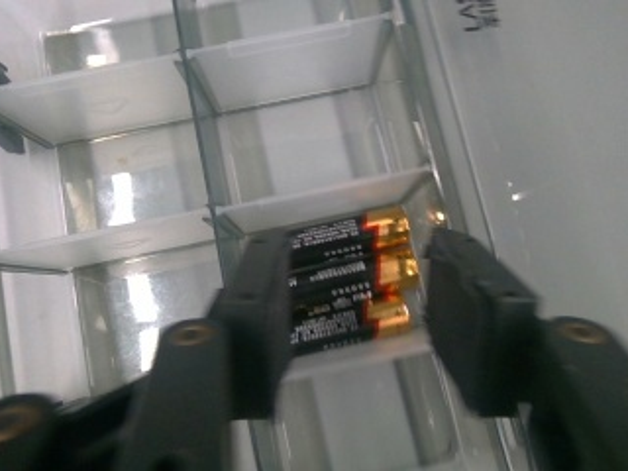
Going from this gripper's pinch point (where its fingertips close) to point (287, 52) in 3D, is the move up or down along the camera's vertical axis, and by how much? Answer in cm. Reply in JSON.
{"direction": "up", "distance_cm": 6.4}

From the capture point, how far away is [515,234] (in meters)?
0.160

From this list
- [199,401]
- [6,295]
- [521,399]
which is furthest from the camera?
[6,295]

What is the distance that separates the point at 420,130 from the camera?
0.533ft

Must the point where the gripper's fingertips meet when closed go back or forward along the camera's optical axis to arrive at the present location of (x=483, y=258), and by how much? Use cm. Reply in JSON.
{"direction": "back", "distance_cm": 2.7}

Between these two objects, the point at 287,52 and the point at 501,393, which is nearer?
the point at 501,393

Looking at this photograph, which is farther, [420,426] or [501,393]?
[420,426]

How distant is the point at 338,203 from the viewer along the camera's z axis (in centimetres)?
13.7

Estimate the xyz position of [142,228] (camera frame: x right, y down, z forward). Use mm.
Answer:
(-47, -2, 119)

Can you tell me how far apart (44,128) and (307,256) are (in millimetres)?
102

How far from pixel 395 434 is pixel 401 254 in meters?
0.065

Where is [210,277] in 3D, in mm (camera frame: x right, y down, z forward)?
(-38, 16, 157)

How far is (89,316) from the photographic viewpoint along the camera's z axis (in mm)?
156

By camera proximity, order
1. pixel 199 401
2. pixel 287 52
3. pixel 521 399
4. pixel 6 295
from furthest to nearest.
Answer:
pixel 6 295 > pixel 287 52 > pixel 521 399 > pixel 199 401

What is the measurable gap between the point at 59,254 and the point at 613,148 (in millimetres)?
201

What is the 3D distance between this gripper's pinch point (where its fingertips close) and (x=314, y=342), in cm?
4.1

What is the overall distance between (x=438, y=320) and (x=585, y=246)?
0.333 ft

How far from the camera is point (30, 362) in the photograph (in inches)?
6.06

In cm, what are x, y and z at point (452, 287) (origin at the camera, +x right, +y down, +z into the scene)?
(2.8, 1.0, 8.5)

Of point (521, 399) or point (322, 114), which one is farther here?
point (322, 114)

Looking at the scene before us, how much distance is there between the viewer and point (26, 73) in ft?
0.554

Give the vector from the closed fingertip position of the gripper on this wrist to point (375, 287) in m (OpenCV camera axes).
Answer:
(0.010, 0.011, 0.030)

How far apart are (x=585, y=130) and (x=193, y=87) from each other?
149 mm

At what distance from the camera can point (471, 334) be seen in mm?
77

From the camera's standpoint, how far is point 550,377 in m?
0.063

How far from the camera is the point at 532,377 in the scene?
7.1cm
